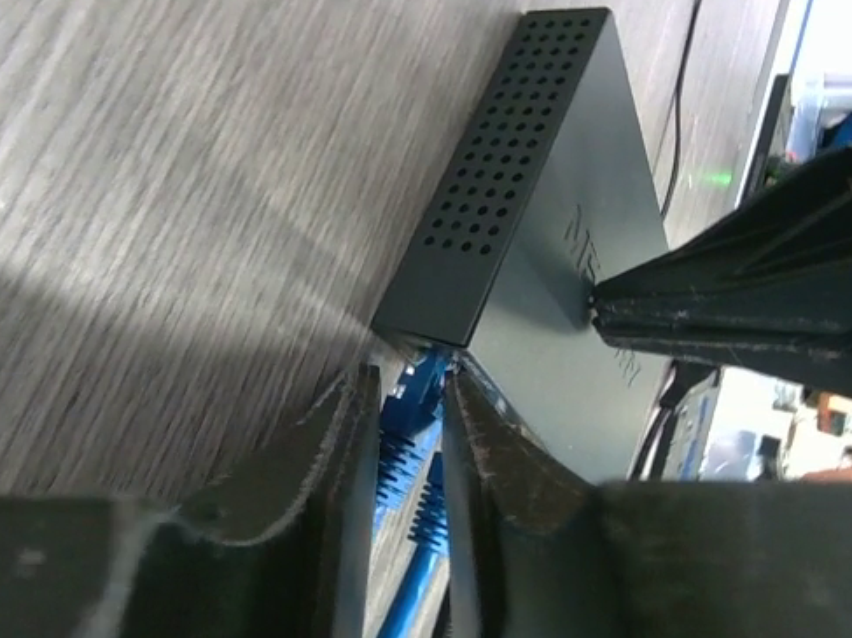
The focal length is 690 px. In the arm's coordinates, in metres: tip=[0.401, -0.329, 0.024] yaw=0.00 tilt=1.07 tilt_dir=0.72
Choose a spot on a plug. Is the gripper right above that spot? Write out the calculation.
Plug: pixel (422, 406)
Where the gripper would land: (365, 369)
Offset right in the image ≈ 0.004 m
Offset up in the image ≈ -0.007 m
Image right, in the arm's axes = (cos(yaw), sin(yaw)) = (cos(0.00), sin(0.00)) = (1.000, 0.000)
Image up, in the arm's axes = (-sin(yaw), cos(yaw)) = (0.000, 1.000)
Move = offset right · image right + offset up · image up = 0.004 · (1.000, 0.000) + (-0.007) · (0.000, 1.000) = (0.004, -0.007) m
New position = tip + move = (0.401, -0.329) + (0.004, -0.007) = (0.405, -0.336) m
Length of the move = √(0.004² + (-0.007)²) = 0.008 m
Lined up (within 0.02 m)? 0.008 < 0.02, so yes
